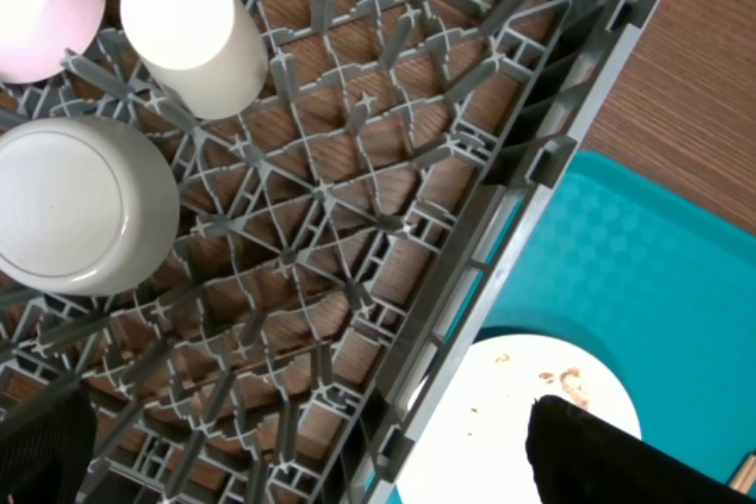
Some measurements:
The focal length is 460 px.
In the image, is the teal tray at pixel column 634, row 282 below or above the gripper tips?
Above.
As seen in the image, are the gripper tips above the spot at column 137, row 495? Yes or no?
Yes.
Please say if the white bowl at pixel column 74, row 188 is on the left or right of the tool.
Left.
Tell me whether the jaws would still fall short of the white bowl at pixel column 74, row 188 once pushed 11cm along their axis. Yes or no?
Yes.
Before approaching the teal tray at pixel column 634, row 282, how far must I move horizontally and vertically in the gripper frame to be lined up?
Right: 25.1cm, down: 10.3cm.
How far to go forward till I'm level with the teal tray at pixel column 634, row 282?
23.6cm.
